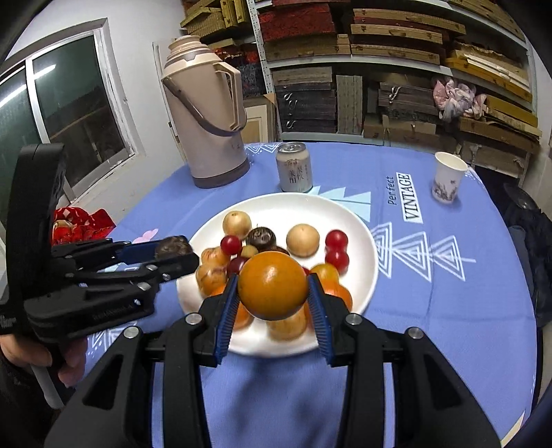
The z-distance from the camera to the point at (399, 79) is 84.1cm.
The point at (187, 79) and the point at (143, 94) are 115.7cm apart.
From the lens, the point at (368, 115) is about 126.5cm away.
In this image, the depth of the point at (187, 79) is roughly 33.4cm.
From the lens, the point at (143, 94) is about 102.9cm away.
The point at (374, 318) lies at roughly 20.2cm from the camera.
Between the point at (116, 251) and the point at (269, 73), the one that lies farther from the camera is the point at (269, 73).
In the real scene, the point at (399, 79) and the point at (368, 115) are separated by 43.0cm, point to point.
